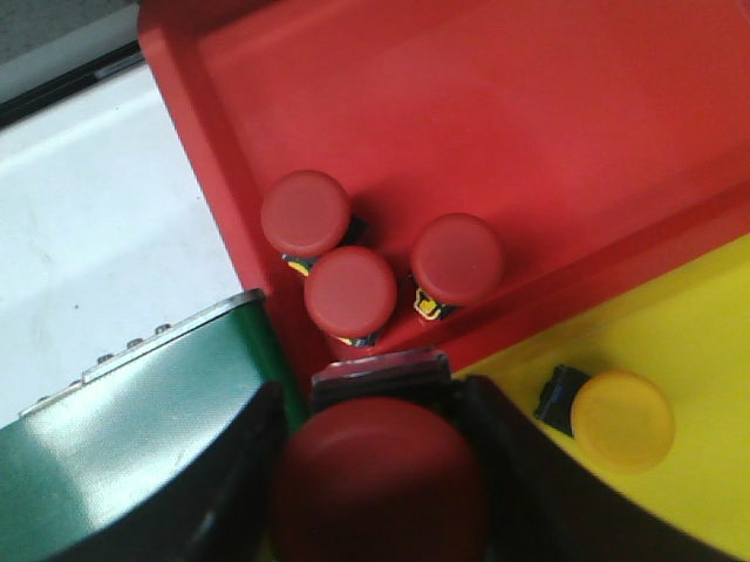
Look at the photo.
Prompt: To get to the red button at (x=306, y=213), must the red tray at (x=584, y=123) move right or left in the picture?
Response: left

Prompt: I'm curious, is the red button at (x=306, y=213) wider than 2.5 centimetres? (yes/no)
Response: yes

Prompt: From the viewpoint of the camera, is the red button at (x=306, y=213) to the right or left of the yellow tray at (x=677, y=330)?
Response: left

